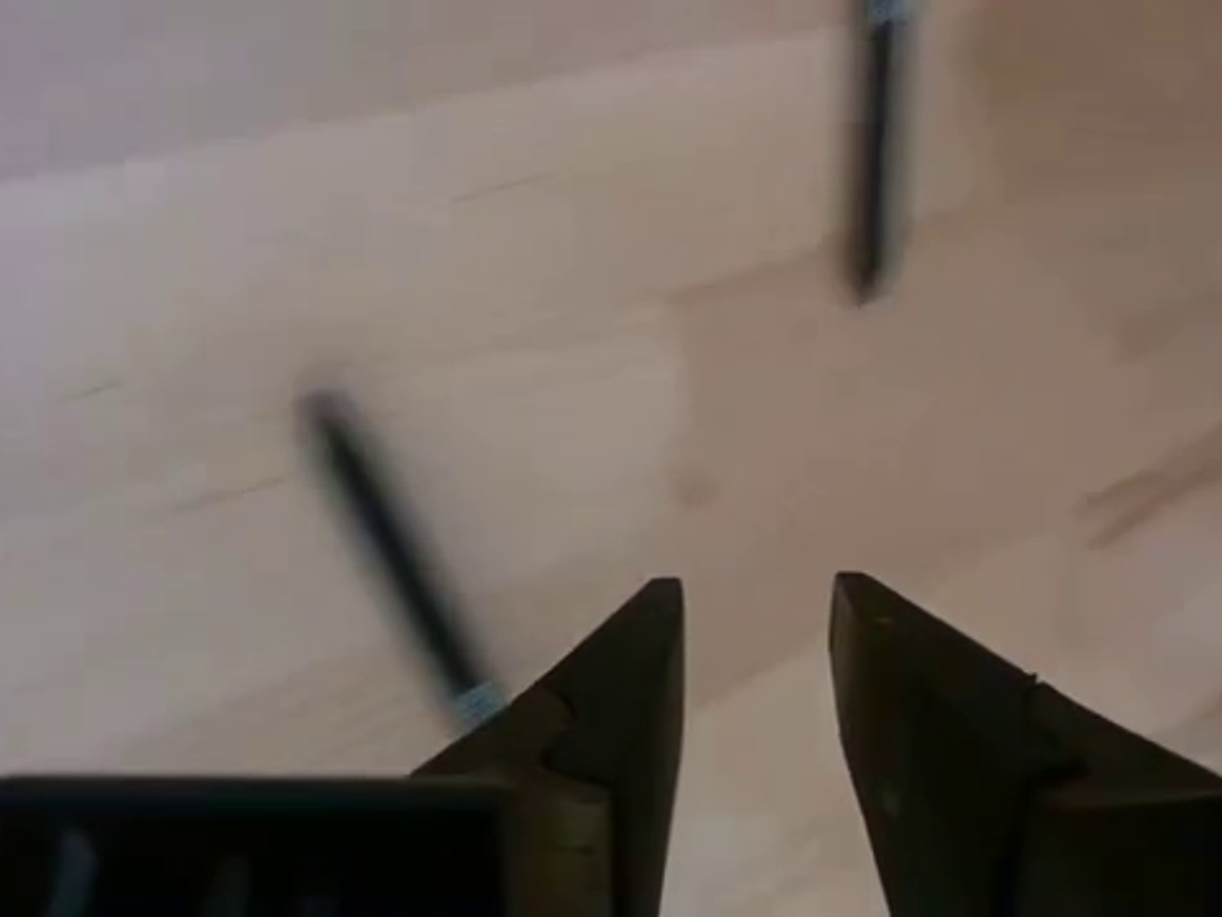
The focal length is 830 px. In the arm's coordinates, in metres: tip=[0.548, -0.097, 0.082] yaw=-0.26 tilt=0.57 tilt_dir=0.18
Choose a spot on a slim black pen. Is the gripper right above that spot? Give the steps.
Slim black pen: at (395, 556)
Spot straight below the gripper: (525, 519)
Gap right in the image ≈ -0.028 m
Gap up in the image ≈ -0.004 m
Image right, in the arm's axes = (cos(yaw), sin(yaw)) = (cos(-0.26), sin(-0.26)) = (0.966, -0.257)
Image up, in the arm's axes = (-sin(yaw), cos(yaw)) = (0.257, 0.966)
Move = gap right × image right + gap up × image up = -0.028 × (0.966, -0.257) + (-0.004) × (0.257, 0.966) = (-0.028, 0.003) m
Target = tip + move = (0.548, -0.097) + (-0.028, 0.003) = (0.520, -0.094) m
Distance to move = √((-0.028)² + 0.003²) = 0.028 m
Lined up (within 0.02 m)? 0.028 ≥ 0.02, so no
